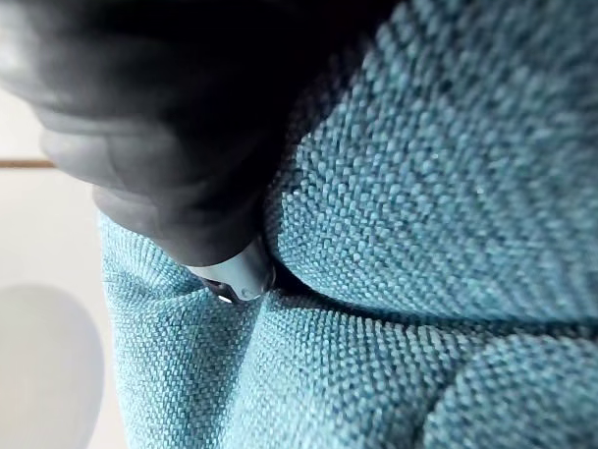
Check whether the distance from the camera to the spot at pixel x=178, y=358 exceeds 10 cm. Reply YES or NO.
NO
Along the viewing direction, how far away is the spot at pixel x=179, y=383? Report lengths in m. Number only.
0.077
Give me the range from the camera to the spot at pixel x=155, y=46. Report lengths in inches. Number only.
1.4
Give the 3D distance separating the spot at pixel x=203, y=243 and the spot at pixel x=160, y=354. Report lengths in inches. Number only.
1.7
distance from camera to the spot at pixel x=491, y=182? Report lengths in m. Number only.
0.036
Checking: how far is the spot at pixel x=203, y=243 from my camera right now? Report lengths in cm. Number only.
5.5
